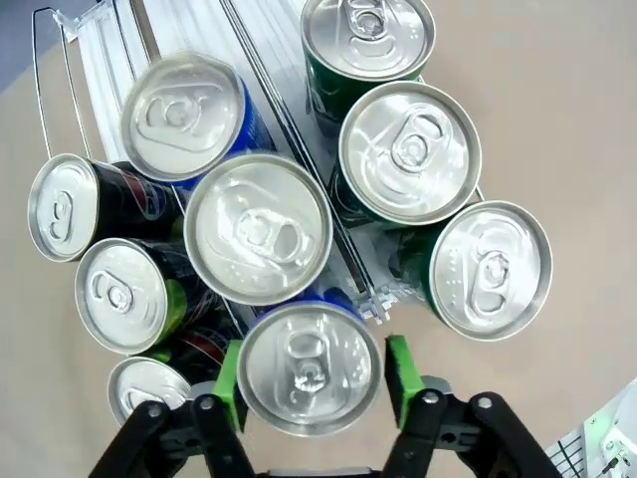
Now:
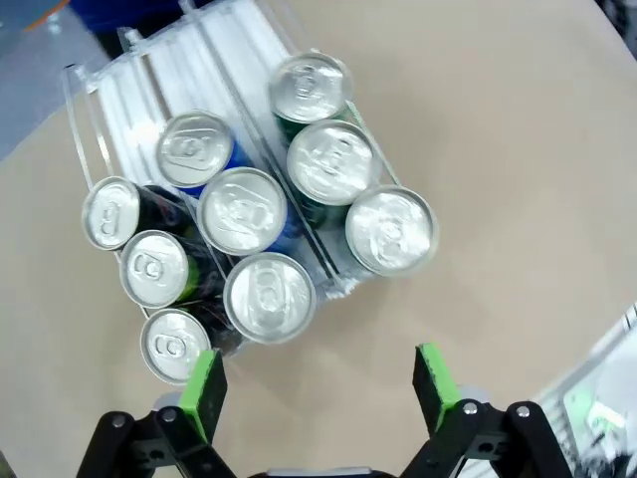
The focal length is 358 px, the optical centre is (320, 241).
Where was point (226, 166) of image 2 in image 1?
[232, 147]
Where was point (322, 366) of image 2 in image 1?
hidden
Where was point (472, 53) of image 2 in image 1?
[542, 24]
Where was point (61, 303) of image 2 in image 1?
[29, 297]
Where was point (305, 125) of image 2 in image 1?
[367, 85]
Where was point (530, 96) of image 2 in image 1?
[602, 84]
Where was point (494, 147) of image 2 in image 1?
[564, 140]
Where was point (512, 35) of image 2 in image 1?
[582, 12]
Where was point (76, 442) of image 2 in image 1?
[53, 451]
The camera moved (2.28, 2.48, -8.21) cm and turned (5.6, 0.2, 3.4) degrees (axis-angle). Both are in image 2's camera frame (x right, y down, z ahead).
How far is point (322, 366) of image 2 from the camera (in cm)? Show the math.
Same point in image 1: hidden, so can't triangulate
Depth by eye ≈ 33.5 cm
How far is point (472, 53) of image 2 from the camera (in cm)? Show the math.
Same point in image 1: (542, 24)
Lens distortion: too large to triangulate
Depth by eye ≈ 35.5 cm
